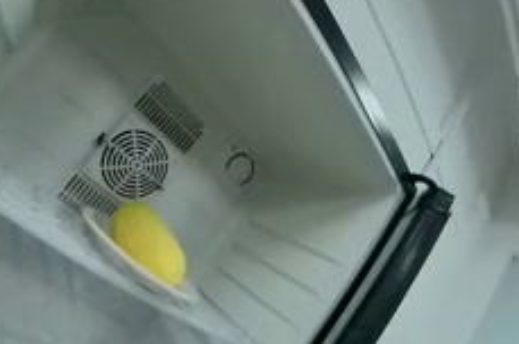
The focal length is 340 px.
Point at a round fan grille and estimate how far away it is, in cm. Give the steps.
Position in the image: (132, 159)
Opposite edges: (100, 164), (168, 164)
Span in pixels = 168 − 100 = 68 px
Physical span ≈ 7.8 cm
Depth = focal length × physical span ÷ span in pixels = 340 × 7.8 ÷ 68 = 39.0 cm
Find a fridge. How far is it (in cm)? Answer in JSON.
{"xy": [128, 35], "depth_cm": 33.8}
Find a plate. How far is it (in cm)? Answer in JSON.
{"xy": [137, 272], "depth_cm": 24.2}
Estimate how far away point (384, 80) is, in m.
1.299
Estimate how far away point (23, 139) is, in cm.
29.9
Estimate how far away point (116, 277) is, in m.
0.226
